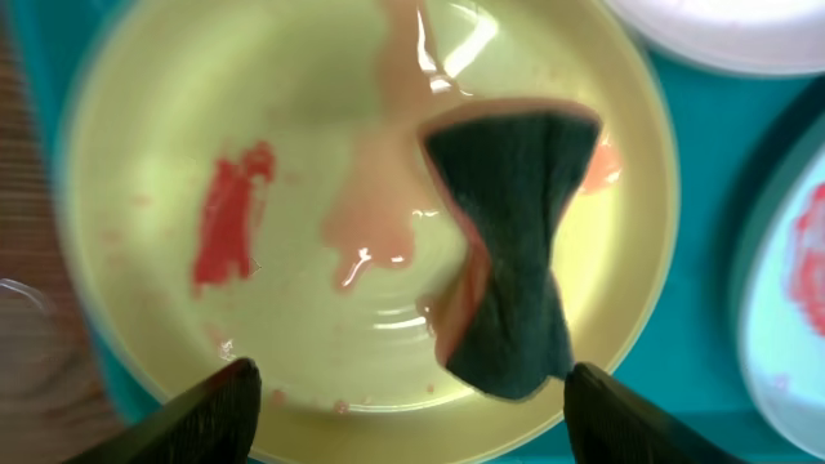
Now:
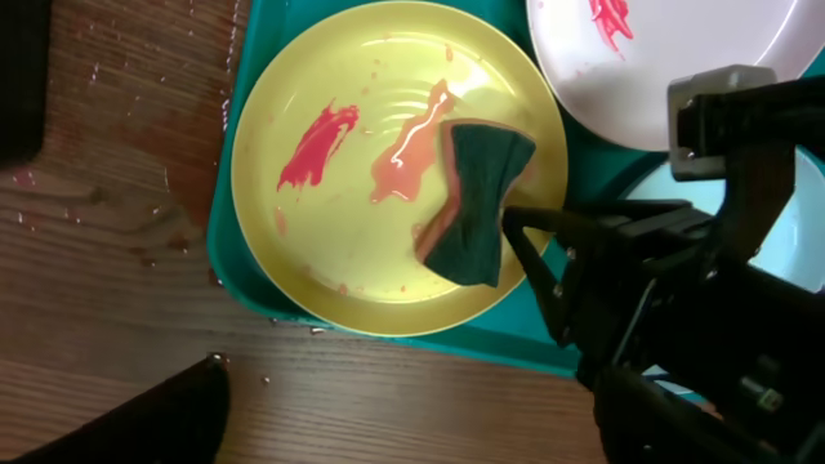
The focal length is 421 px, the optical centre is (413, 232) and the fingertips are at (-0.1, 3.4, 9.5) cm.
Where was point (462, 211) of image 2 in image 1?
[493, 272]
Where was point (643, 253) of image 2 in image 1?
out of view
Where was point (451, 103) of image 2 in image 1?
[427, 84]
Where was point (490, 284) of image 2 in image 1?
[560, 377]
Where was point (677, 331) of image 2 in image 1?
out of view
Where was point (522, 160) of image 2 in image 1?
[579, 157]
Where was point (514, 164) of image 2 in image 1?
[565, 169]
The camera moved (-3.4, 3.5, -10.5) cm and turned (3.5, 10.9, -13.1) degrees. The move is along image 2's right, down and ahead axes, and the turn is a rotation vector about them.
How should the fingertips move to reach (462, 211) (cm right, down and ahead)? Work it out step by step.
In image 1: (493, 272)
Lens distortion: small
With the camera's turn undone = (493, 272) rotated by (-3.5, -10.9, 13.1) degrees = (399, 305)
Disparity in y = 305 - 211 = 94 px
Pixels from centre = 305 - 232 = 73 px
Depth = (focal length * move down - pixels from centre * move ahead) / disparity = (421 * 3.5 - 73 * (-10.5)) / 94 = (1473.5 - (-766.5)) / 94 = 2240 / 94 = 23.8 cm
Right of the camera = (x - centre x) * depth / focal length = (462 - 413) * 23.8 / 421 = 2.8 cm
Down from the camera = (y - centre y) * depth / focal length = (211 - 232) * 23.8 / 421 = -1.2 cm
Offset = (right, down, depth) - fingertips = (2.8, -1.2, 23.8) - (-0.1, 3.4, 9.5) = (2.9, -4.6, 14.3) cm
If I closed now, would that point be between the fingertips? no
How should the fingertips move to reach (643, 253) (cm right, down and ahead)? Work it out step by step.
In image 1: out of view, so can't triangulate
Depth by eye: about 17.4 cm
Right of the camera = (x - centre x) * depth / focal length = (643 - 413) * 17.4 / 421 = 9.5 cm
Down from the camera = (y - centre y) * depth / focal length = (253 - 232) * 17.4 / 421 = 0.9 cm
Offset = (right, down, depth) - fingertips = (9.5, 0.9, 17.4) - (-0.1, 3.4, 9.5) = (9.6, -2.5, 7.9) cm
If I closed now, would that point be between the fingertips? no
